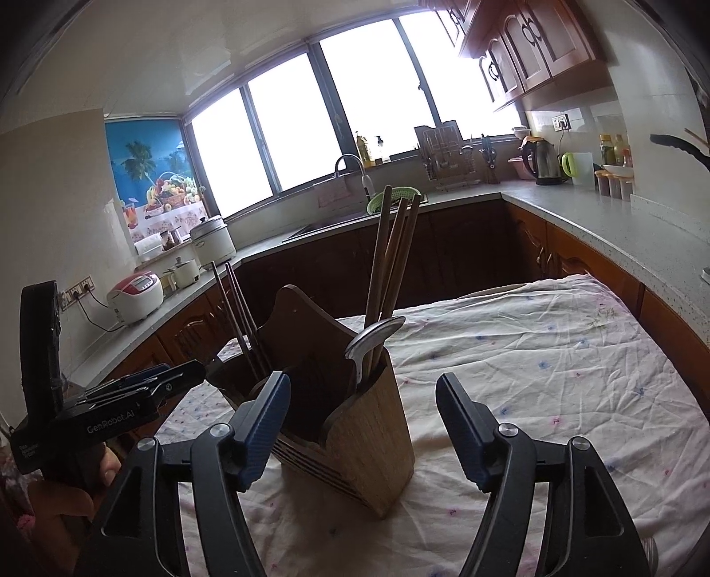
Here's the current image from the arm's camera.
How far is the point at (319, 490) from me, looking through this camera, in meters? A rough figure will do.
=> 0.22 meters
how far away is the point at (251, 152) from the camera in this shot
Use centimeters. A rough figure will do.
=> 188 centimeters
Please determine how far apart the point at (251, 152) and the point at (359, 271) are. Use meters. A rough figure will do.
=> 1.49 meters
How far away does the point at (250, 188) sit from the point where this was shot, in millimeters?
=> 2036 millimeters
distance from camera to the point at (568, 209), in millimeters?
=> 589 millimeters
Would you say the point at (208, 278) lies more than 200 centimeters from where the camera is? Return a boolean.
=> false
